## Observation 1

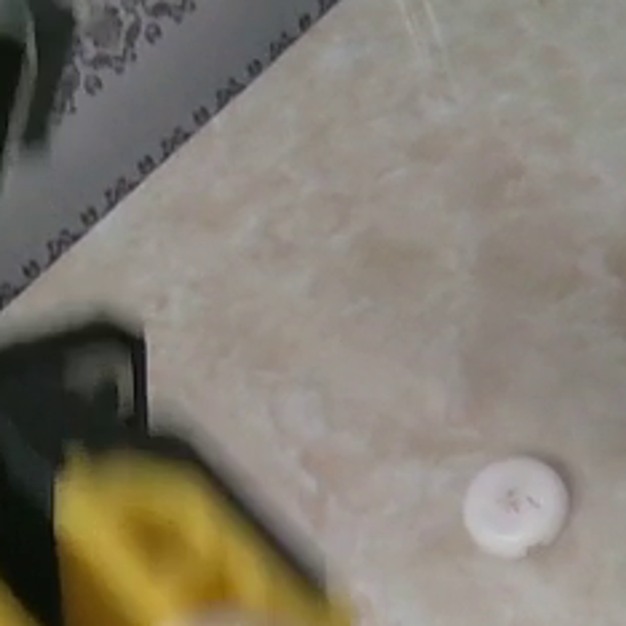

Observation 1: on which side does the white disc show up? right
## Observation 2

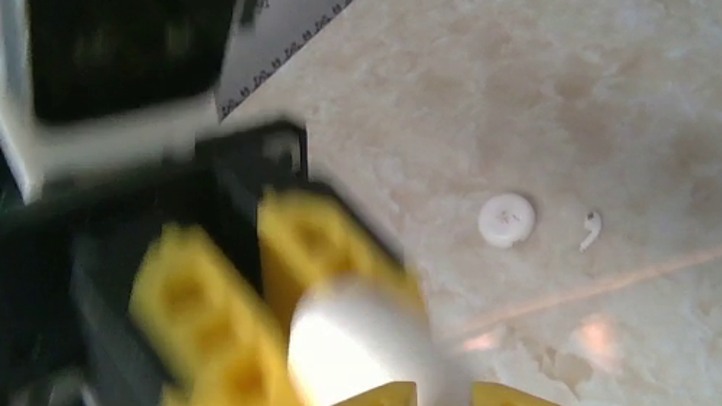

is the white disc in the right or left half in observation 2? right
